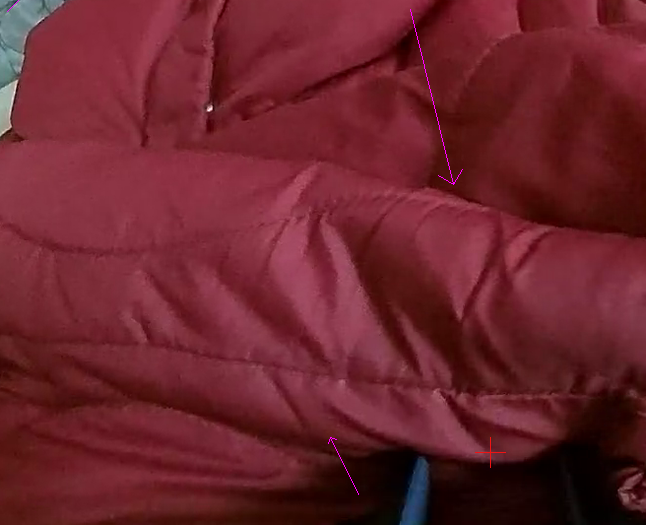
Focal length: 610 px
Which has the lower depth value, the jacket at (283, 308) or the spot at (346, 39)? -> the jacket at (283, 308)
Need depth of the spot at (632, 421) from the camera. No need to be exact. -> about 87 mm
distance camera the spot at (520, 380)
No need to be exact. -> about 95 mm
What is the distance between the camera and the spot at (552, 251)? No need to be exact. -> about 95 mm
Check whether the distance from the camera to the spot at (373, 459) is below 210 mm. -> yes
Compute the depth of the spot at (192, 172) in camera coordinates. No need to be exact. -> about 130 mm
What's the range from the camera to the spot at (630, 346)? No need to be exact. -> about 85 mm
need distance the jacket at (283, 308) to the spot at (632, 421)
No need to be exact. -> about 64 mm
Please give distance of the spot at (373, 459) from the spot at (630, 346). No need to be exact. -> about 52 mm
